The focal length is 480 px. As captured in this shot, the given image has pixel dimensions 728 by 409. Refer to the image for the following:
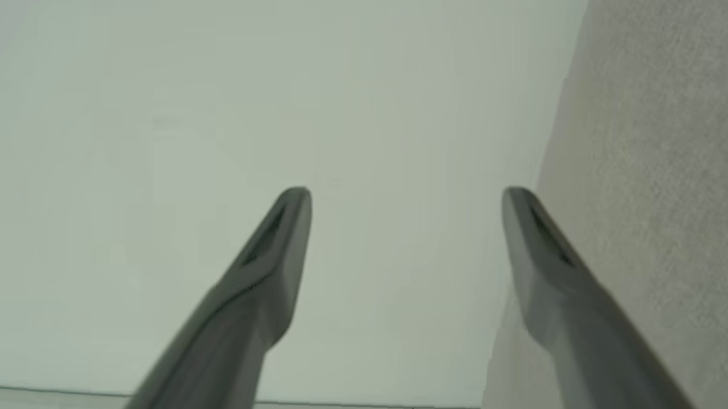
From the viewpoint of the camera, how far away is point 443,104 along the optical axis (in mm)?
643

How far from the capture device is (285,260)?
0.295ft

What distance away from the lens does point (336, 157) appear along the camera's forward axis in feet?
2.366

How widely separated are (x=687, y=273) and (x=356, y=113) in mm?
514

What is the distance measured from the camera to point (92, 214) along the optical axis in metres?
0.837

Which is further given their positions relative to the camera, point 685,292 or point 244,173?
point 244,173

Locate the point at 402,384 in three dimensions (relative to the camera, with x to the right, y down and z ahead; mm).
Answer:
(89, 409, 1107)

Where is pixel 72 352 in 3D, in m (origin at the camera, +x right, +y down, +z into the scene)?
(-0.652, 0.331, 1.119)

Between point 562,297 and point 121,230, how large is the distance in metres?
0.903

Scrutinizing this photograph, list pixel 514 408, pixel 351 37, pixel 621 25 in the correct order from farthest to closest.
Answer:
pixel 351 37 > pixel 514 408 > pixel 621 25

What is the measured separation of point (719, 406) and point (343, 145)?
57.5 cm

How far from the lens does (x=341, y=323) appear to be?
98.3 cm

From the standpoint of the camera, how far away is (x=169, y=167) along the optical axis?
2.490ft

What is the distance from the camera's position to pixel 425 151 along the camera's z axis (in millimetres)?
695

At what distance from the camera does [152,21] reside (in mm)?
611

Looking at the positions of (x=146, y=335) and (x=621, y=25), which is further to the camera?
(x=146, y=335)

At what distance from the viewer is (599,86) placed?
31.5 centimetres

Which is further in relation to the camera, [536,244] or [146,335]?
[146,335]

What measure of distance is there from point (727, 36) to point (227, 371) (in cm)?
22.7

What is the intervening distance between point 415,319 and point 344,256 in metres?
0.216

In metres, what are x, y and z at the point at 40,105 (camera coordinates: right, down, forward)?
(-0.467, -0.143, 0.703)

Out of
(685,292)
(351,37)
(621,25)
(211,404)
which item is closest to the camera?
(211,404)

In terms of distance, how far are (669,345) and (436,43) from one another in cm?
46.2
